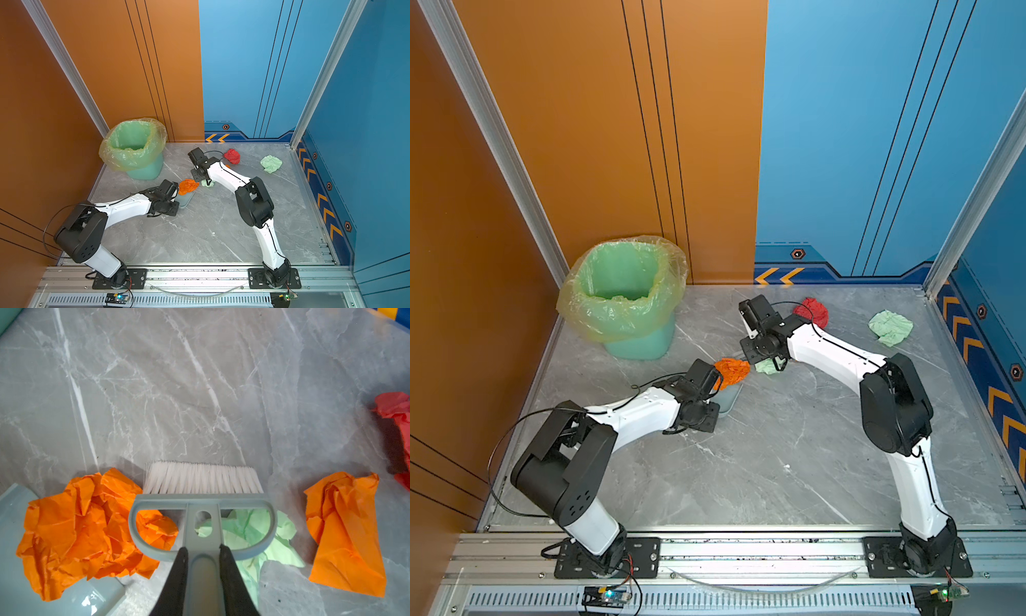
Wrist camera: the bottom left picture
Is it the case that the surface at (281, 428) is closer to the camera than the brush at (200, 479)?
No.
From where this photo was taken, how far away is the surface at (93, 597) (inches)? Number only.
6.1
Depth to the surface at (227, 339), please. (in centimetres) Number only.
18.6
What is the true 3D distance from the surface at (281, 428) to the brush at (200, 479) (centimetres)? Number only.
10.1
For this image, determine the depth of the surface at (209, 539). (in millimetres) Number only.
92
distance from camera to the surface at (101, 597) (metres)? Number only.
0.155
